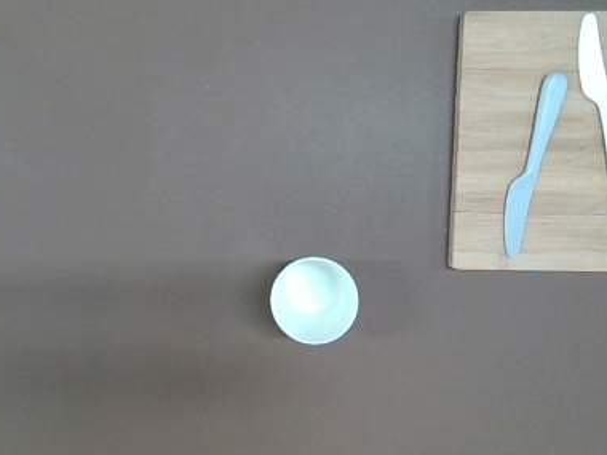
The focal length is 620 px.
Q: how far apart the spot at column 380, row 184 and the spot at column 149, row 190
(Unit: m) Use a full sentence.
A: The direct distance between the spot at column 380, row 184 and the spot at column 149, row 190 works out to 0.227 m.
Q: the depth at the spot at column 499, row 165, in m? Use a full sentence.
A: Along the camera's viewing axis, the spot at column 499, row 165 is 0.601 m out.
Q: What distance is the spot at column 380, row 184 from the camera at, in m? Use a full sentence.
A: The camera is separated from the spot at column 380, row 184 by 0.613 m.
